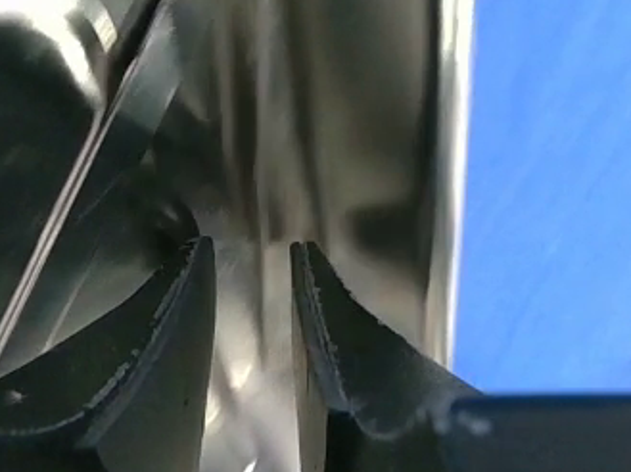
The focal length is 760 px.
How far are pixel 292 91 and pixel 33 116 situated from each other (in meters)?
0.047

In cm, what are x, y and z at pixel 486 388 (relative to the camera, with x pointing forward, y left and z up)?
(27.6, -6.0, -5.3)

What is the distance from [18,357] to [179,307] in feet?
0.166

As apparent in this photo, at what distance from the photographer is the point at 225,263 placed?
155 millimetres

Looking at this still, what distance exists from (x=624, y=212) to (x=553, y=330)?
5.3cm

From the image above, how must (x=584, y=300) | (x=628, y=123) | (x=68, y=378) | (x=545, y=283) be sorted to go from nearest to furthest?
(x=68, y=378), (x=628, y=123), (x=545, y=283), (x=584, y=300)

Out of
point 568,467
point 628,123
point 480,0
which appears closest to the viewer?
point 568,467

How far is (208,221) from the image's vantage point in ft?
0.471

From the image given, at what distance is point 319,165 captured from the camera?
5.85 inches

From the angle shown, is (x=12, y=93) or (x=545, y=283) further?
(x=545, y=283)

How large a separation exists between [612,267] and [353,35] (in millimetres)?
182

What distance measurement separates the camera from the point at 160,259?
0.142m

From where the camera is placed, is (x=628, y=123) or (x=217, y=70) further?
(x=628, y=123)

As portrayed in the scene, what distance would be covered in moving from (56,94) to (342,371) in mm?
59

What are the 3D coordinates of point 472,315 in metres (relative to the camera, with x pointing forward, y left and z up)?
(0.235, -0.048, -0.024)

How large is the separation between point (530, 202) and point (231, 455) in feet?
0.351

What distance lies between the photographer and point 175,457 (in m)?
0.099

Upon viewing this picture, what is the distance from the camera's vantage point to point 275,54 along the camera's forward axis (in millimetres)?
129

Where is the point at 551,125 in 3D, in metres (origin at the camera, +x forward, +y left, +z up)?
(0.192, -0.060, 0.028)

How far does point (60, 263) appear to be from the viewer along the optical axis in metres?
0.129

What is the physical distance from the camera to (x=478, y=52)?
158 millimetres

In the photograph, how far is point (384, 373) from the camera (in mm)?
84

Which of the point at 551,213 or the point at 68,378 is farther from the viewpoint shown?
the point at 551,213
